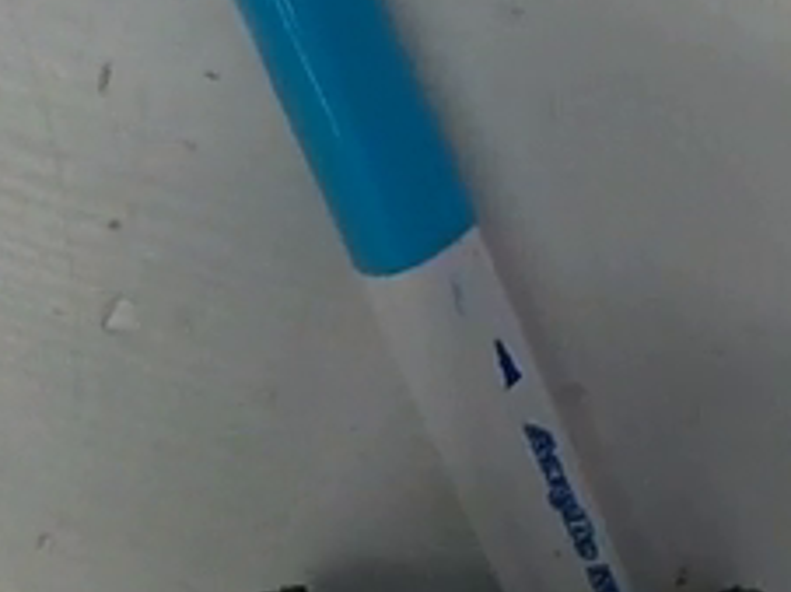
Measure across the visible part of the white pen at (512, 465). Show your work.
Real span ~ 1.3 cm
Endpoints: (457, 491), (571, 438)
Apparent span = sqrt((571 - 457)**2 + (491 - 438)**2) = 126 px
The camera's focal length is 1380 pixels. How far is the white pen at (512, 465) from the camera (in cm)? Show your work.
Depth = focal length * real span / apparent span = 1380 * 1.3 / 126 = 14.2 cm
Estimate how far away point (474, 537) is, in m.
0.15
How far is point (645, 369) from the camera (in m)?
0.14
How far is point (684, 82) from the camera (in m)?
0.13
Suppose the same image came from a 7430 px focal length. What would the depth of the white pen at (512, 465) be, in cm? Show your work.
Depth = focal length * real span / apparent span = 7430 * 1.3 / 126 = 76.7 cm
